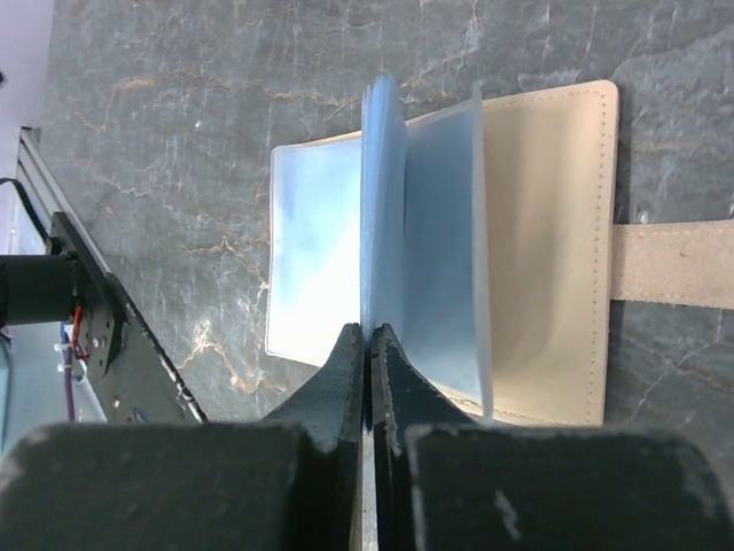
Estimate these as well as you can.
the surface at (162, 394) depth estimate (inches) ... 14.2
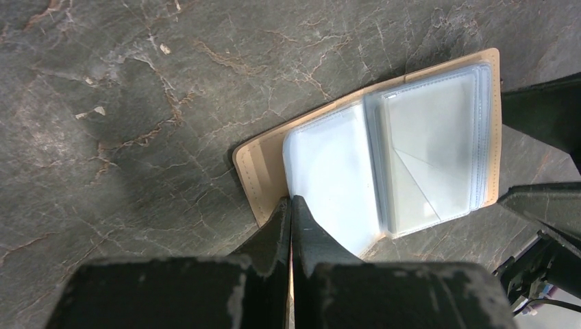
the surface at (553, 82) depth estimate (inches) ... 7.4
